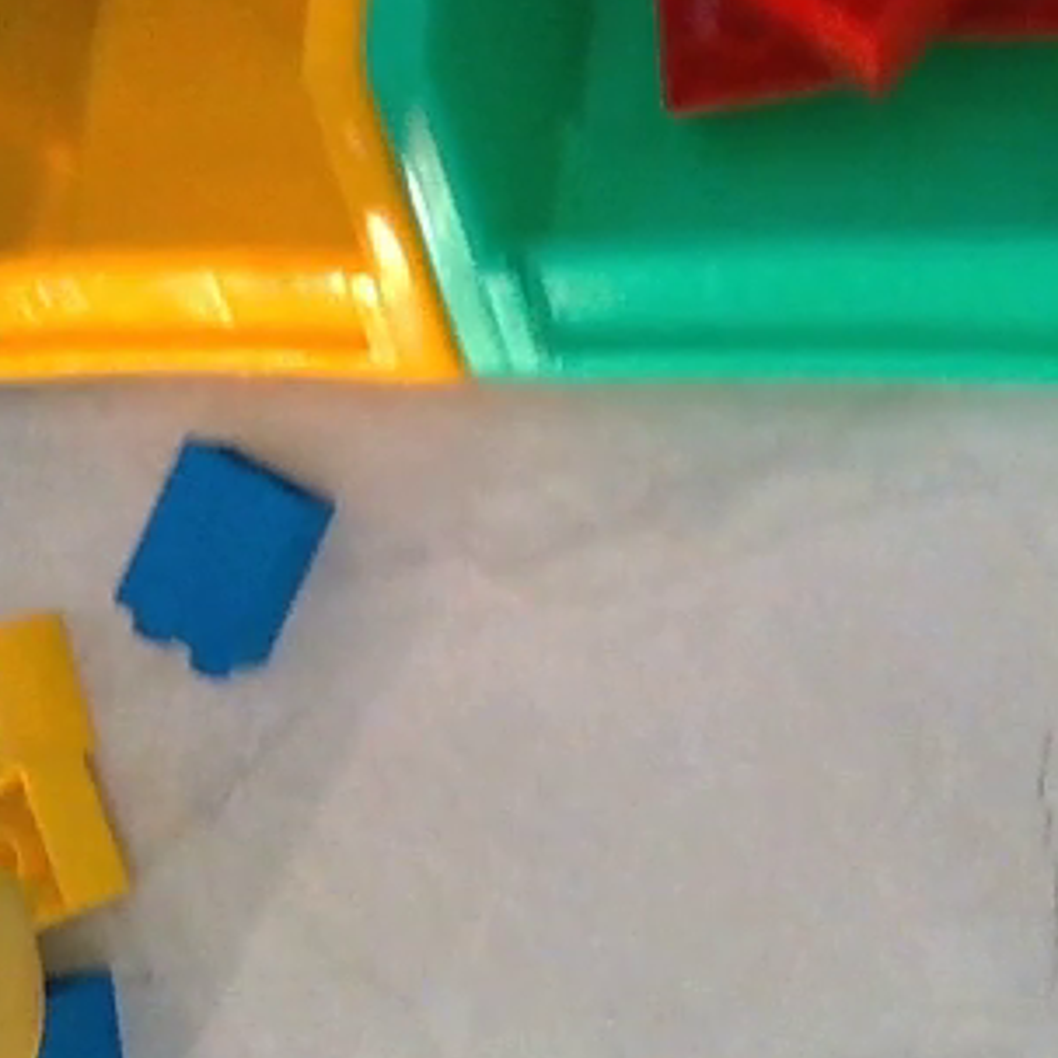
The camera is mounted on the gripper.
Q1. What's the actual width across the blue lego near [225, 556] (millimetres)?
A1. roughly 34 mm

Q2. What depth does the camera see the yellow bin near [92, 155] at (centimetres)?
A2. Looks like 31.0 cm.

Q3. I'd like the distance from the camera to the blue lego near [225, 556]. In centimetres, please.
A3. The camera is 27.7 cm from the blue lego near [225, 556].

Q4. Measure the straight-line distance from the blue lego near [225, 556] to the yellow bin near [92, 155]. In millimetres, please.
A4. About 101 mm apart.

